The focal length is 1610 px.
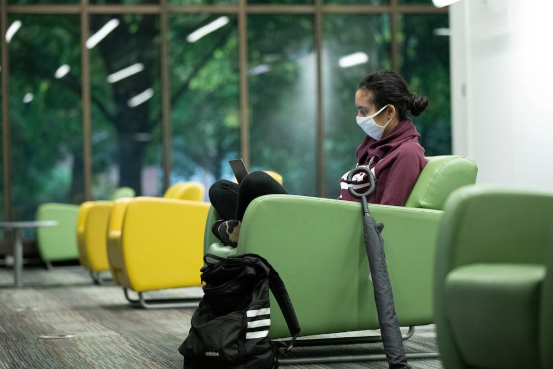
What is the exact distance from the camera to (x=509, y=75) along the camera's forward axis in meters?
11.7

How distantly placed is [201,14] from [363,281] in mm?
13157

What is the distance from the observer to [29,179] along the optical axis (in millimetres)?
18359

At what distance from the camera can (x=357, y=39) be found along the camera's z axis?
19.1 metres

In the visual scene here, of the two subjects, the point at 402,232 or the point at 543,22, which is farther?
the point at 543,22

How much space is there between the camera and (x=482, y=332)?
3599mm

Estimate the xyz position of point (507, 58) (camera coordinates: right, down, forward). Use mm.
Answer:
(1673, -912, 11676)

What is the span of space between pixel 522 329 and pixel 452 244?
40 centimetres

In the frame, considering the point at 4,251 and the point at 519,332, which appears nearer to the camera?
the point at 519,332

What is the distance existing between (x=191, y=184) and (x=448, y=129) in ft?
28.2

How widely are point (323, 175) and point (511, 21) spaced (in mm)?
7585

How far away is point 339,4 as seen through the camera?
19.1m

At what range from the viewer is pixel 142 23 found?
1863 cm

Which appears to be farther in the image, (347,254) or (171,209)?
(171,209)

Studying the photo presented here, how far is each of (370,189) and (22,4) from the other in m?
13.3

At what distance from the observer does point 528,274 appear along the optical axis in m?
3.46

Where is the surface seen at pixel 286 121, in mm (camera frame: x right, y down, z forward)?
(115, -737, 18844)

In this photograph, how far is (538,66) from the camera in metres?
10.8

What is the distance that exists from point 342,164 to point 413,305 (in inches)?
508

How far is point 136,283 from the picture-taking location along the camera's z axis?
31.3 feet

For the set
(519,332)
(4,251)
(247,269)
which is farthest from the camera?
(4,251)

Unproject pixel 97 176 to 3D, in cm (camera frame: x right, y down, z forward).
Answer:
(-204, -10, 1845)

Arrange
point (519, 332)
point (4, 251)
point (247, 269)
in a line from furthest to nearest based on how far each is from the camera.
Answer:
1. point (4, 251)
2. point (247, 269)
3. point (519, 332)
